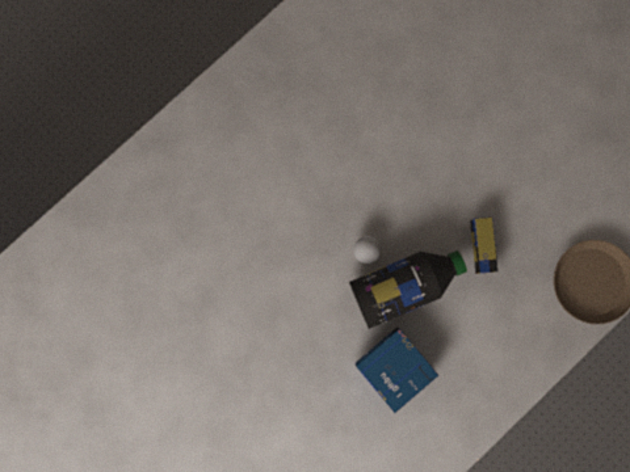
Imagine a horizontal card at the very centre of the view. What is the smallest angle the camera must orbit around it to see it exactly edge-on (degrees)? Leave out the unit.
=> 84
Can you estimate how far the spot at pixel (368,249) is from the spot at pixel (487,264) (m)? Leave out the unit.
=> 0.152
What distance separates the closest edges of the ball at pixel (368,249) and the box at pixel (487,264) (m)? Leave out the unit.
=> 0.121
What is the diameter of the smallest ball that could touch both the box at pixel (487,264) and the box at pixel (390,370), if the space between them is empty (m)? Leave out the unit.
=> 0.123
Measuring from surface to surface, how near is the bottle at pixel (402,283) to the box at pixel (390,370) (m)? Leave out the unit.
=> 0.014
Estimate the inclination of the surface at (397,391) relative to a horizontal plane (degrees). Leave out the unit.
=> 0
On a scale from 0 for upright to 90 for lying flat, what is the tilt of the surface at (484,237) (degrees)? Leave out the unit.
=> 90
